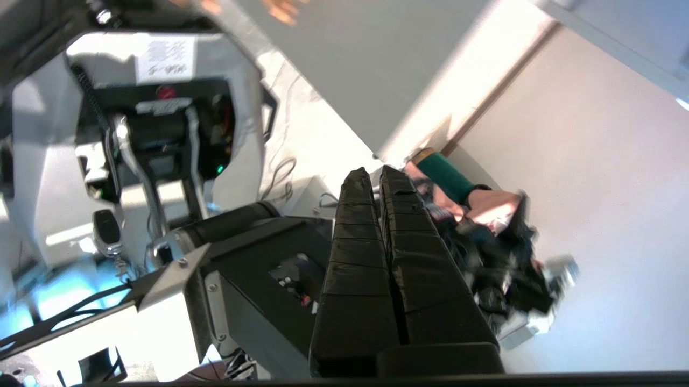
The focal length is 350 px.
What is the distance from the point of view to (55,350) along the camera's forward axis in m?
0.353

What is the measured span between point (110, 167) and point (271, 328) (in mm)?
607

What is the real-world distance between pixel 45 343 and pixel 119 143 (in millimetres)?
495

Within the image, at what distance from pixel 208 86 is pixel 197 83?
1.02 inches

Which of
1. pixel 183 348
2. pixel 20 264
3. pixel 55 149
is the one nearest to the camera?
pixel 183 348

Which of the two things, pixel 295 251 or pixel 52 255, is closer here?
pixel 295 251

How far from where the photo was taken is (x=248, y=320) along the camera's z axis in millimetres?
423

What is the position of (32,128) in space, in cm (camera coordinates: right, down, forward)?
(-52.1, -11.6, 58.1)

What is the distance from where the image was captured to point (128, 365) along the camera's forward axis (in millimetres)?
413

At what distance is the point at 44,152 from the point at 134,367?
0.443 m

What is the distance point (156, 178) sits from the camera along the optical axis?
0.787 metres

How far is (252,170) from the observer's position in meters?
0.984

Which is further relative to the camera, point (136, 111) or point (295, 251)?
point (136, 111)

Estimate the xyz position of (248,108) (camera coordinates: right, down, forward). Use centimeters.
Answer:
(-22.5, -21.0, 82.3)

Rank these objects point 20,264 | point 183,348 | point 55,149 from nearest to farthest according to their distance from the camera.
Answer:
point 183,348, point 55,149, point 20,264

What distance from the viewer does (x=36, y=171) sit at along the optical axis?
63.3cm

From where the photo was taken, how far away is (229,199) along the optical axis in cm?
101.1

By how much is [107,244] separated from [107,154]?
0.383m

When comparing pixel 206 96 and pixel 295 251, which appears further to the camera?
pixel 206 96

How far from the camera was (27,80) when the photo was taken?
534 mm

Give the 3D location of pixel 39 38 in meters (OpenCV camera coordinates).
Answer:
(-0.478, -0.249, 0.546)

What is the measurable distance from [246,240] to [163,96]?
0.369 meters

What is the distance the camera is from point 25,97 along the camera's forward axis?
0.548m
